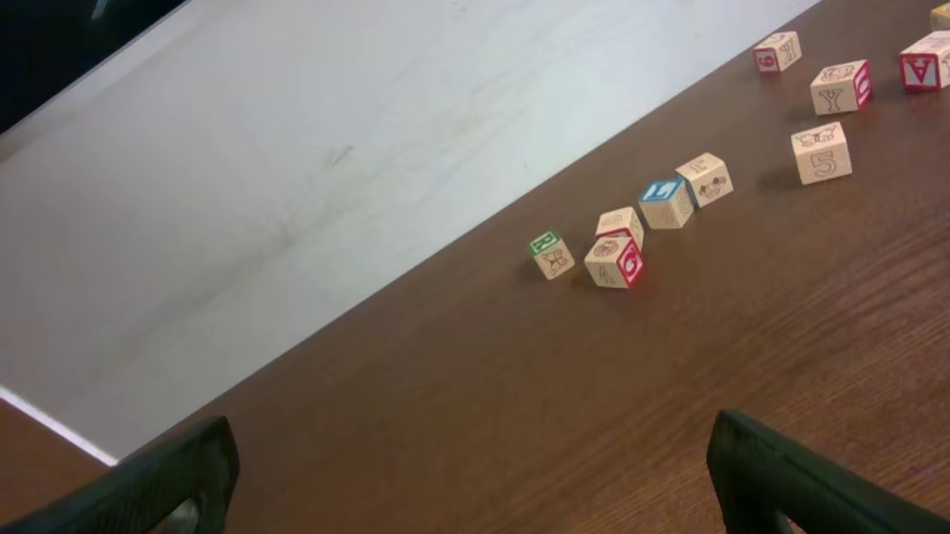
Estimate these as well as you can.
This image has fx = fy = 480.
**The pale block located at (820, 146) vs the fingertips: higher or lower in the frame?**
Higher

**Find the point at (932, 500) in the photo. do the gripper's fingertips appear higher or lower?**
Higher

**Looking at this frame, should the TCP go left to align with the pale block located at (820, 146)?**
No

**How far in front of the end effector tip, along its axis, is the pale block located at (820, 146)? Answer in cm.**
27.3 centimeters

